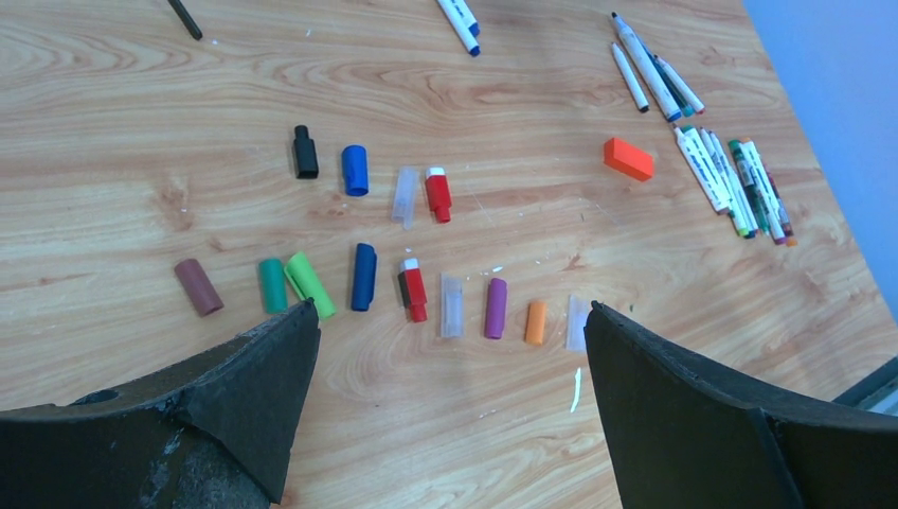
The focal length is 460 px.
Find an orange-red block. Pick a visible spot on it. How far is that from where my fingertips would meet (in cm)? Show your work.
Where the fingertips would meet: pixel (452, 312), depth ~ 14.9 cm
Orange-red block: pixel (628, 158), depth ~ 42.7 cm
Ahead = object depth - fingertip depth = 42.7 - 14.9 = 27.8 cm
Right of the fingertips ~ 16.2 cm
Down from the fingertips ~ -11.1 cm
Total distance = sqrt(ahead**2 + right**2 + down**2) = sqrt(27.8**2 + 16.2**2 + (-11.1)**2) = 34.0 cm
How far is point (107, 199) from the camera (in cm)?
24.2
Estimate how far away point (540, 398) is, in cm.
32.3
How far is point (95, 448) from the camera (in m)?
0.056
